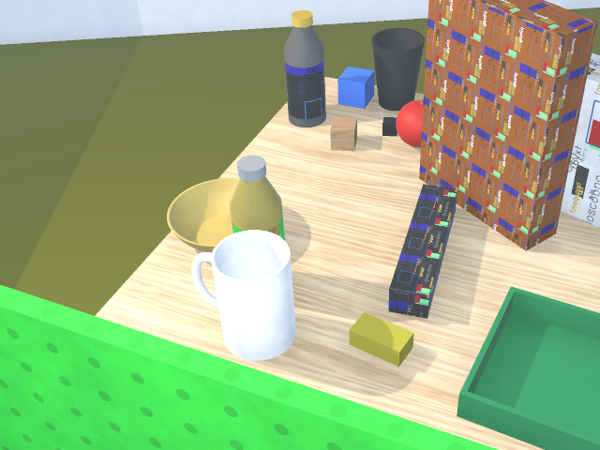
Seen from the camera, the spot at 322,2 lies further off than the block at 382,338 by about 255.1 centimetres.
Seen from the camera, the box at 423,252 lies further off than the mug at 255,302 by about 12.0 centimetres.
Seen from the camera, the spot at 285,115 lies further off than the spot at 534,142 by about 36.1 centimetres.
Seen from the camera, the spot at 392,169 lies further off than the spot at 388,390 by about 30.2 centimetres.
